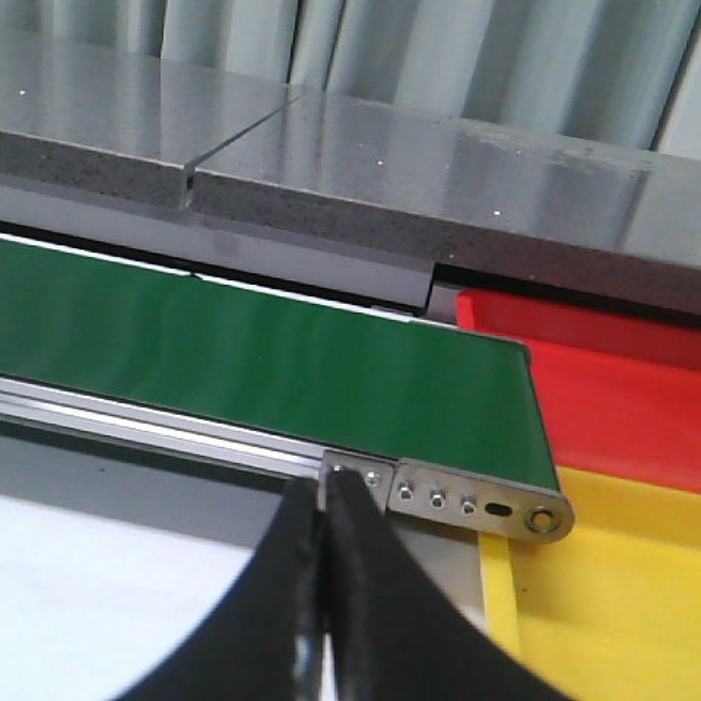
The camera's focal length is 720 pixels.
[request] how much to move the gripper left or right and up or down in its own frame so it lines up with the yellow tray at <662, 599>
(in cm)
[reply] It's 17 centimetres right and 18 centimetres down.
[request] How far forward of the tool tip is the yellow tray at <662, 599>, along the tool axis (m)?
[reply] 0.20 metres more.
